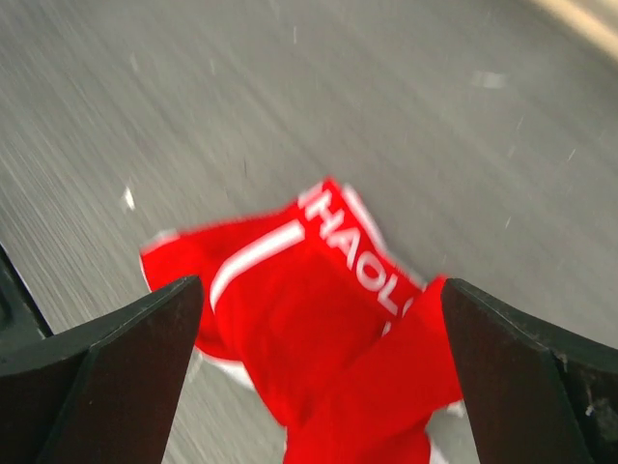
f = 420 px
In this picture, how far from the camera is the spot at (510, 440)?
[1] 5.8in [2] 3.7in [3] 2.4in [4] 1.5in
[2]

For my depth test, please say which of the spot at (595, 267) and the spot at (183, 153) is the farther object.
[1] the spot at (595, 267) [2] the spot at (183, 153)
[2]

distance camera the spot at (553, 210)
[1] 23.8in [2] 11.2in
[2]

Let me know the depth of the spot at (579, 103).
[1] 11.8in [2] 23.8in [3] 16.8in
[1]

